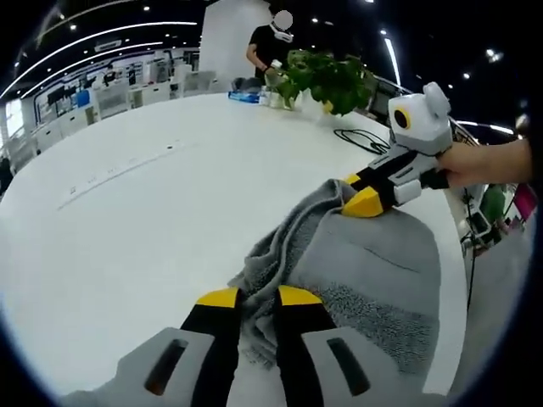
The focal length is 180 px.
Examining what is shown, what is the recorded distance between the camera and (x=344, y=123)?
70.2cm

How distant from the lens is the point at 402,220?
147 mm

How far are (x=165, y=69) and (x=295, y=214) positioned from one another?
11.395 feet

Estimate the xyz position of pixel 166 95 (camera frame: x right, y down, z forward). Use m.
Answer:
(-1.315, -1.492, 1.810)

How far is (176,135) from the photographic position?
1.100ft

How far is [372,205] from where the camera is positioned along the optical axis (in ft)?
0.518

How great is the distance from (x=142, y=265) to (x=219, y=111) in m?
0.534

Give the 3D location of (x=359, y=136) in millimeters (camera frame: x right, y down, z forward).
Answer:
(349, -257, 563)

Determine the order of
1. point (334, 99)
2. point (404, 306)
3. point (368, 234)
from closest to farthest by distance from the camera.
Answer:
point (404, 306) → point (368, 234) → point (334, 99)

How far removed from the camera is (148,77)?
2.025 metres

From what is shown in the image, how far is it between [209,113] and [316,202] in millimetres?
480

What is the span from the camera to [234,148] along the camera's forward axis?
307mm

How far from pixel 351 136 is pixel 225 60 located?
2923 mm

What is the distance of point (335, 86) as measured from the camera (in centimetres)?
44.5

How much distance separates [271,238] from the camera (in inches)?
5.55

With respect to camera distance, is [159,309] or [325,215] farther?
[325,215]

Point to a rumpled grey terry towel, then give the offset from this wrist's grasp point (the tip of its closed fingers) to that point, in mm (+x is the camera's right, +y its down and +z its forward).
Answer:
[361, 275], offset (76, 2, -9)

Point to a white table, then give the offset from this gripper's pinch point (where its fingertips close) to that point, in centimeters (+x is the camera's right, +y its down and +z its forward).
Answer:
[127,212], offset (-15.6, -4.4, 4.0)

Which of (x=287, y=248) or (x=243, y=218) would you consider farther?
(x=243, y=218)
